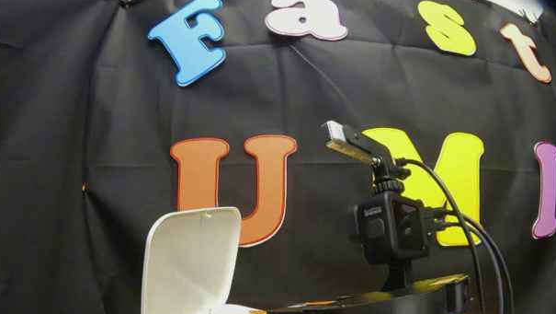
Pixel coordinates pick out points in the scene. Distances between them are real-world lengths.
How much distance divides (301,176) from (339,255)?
212 mm

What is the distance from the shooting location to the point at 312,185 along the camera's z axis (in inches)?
25.43

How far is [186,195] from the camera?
0.667m

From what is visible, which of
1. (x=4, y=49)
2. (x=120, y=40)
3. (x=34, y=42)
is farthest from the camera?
(x=120, y=40)

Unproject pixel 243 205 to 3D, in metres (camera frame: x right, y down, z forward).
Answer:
(-0.078, 0.124, 0.650)

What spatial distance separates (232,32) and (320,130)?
0.410 metres

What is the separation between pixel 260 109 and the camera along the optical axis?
709 millimetres

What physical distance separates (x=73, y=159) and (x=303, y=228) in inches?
24.19

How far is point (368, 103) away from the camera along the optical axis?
68.0 centimetres

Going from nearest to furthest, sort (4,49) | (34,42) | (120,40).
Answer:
(4,49) < (34,42) < (120,40)

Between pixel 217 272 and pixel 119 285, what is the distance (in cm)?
47.6

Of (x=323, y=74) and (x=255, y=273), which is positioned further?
(x=323, y=74)

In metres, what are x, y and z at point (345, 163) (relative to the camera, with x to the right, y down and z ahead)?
(0.150, 0.011, 0.649)

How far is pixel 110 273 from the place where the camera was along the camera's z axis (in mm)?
629

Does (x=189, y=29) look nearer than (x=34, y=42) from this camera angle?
No

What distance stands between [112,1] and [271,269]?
112.4 cm

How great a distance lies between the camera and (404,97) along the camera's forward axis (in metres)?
0.675

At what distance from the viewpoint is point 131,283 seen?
62.8 cm

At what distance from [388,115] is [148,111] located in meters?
0.605

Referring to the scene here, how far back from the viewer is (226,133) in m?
0.703

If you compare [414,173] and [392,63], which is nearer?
[414,173]

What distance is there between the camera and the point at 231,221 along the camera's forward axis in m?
0.383

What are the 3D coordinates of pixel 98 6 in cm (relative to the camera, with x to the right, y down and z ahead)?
(-54.0, -64.0, 76.4)
